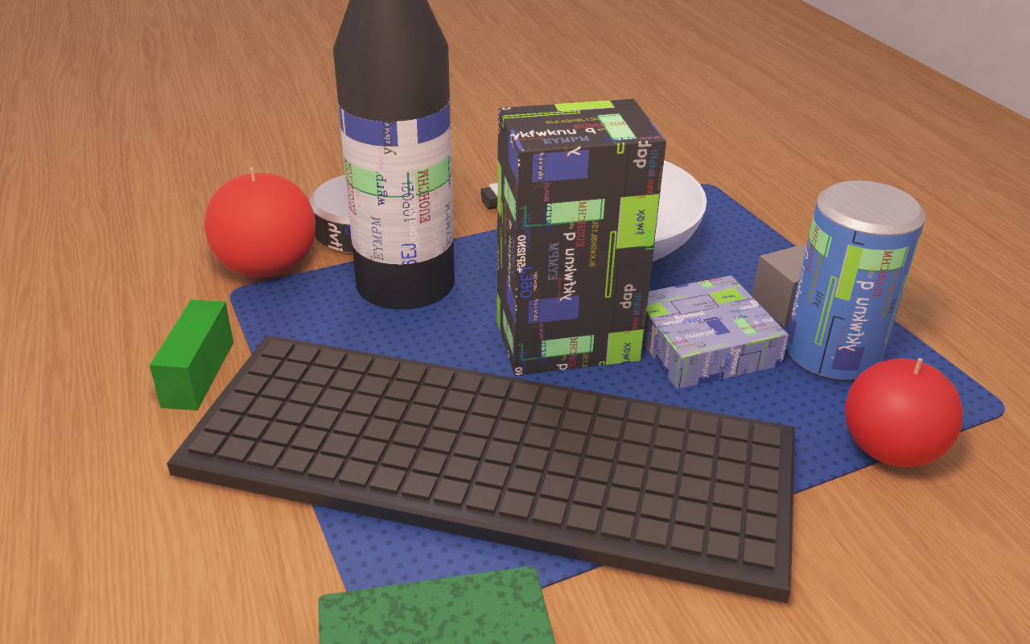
point-to-point distance the keyboard located at (508, 463)–the box located at (575, 232): 0.148 m
the box located at (575, 232) distance to camera: 0.596 m
estimated 3D distance, the can located at (853, 278) to pixel (542, 382): 0.210 m
the keyboard located at (508, 463) range from camera: 0.562 m
the can located at (853, 278) range from camera: 0.604 m
pixel (14, 505) depth: 0.554 m
pixel (14, 505) to pixel (513, 234) dist: 0.332 m
